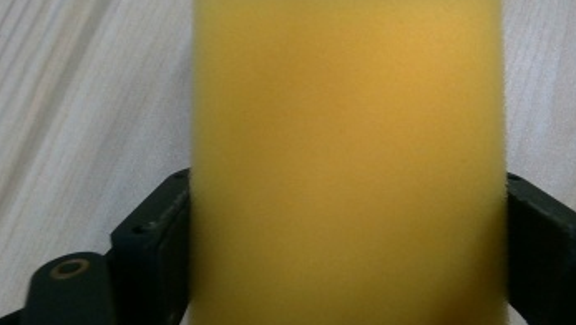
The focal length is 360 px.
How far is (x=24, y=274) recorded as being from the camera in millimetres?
113

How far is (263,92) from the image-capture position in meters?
0.07

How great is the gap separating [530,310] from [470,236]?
0.02m

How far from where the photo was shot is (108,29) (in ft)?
0.38

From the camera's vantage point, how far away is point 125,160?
0.11 m

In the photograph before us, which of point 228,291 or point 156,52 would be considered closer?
point 228,291

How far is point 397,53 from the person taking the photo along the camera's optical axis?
0.222 feet

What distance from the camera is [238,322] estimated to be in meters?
0.07

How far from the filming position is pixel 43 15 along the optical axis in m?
0.12

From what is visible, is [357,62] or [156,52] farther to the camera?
[156,52]

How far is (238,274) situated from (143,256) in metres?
0.02

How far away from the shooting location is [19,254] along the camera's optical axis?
114 mm

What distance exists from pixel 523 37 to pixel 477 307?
0.279 ft

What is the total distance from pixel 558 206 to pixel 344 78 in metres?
0.05

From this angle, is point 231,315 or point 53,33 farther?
point 53,33

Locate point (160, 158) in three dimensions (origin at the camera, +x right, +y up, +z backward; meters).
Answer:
(-0.039, 0.001, -0.112)

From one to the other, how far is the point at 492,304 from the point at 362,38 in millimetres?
61

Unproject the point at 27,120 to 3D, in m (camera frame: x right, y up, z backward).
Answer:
(-0.081, 0.013, -0.115)

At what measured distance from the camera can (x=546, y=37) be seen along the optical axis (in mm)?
107

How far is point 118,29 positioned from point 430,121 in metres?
0.10

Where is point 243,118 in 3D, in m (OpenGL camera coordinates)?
(-0.009, 0.009, -0.072)
